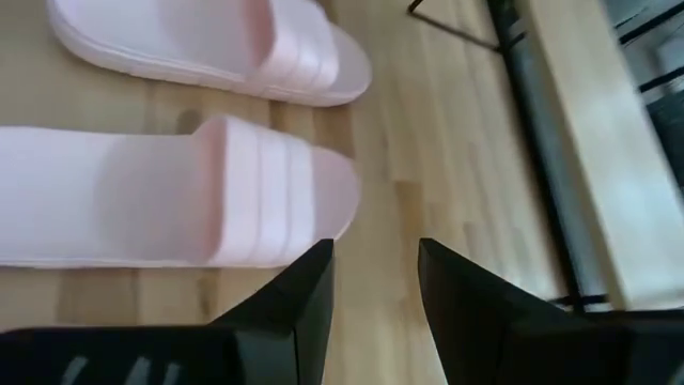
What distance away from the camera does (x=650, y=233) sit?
1.054 feet

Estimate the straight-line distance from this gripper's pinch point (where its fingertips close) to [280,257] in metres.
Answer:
0.140

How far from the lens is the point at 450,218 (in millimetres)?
390

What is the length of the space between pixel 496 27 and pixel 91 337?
712 millimetres

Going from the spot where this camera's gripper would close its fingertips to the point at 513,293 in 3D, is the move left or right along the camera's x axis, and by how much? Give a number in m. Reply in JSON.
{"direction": "right", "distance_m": 0.023}

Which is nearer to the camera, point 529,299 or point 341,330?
point 529,299

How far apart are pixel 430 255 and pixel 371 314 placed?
22.4cm

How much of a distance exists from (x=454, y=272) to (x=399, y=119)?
1.104ft

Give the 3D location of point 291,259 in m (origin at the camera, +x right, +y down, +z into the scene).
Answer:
(-0.040, 0.045, 0.241)

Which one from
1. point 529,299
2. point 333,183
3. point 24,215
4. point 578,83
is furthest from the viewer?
point 578,83

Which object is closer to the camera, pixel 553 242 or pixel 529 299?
pixel 529 299

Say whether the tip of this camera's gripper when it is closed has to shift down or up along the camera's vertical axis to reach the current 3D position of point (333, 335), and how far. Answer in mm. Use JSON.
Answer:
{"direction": "down", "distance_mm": 94}

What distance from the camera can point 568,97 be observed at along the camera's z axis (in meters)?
0.294

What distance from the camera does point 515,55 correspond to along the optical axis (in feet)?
1.918

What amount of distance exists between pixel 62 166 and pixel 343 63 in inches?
9.44

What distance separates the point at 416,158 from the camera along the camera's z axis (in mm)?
392

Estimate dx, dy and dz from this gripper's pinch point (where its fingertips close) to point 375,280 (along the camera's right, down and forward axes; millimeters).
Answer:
(14, 59, 203)

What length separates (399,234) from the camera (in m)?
0.344

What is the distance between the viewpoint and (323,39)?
298mm

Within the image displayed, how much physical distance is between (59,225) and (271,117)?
0.575 ft

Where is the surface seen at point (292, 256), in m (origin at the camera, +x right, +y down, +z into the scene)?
(-0.039, 0.043, 0.240)

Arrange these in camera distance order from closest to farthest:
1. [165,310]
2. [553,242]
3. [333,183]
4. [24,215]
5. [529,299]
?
[529,299], [24,215], [165,310], [333,183], [553,242]

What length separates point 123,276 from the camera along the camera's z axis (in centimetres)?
21.6

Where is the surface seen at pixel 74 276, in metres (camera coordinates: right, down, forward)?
(-0.163, 0.049, 0.203)

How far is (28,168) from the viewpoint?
7.37 inches

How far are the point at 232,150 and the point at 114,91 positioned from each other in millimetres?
112

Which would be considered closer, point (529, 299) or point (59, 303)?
point (529, 299)
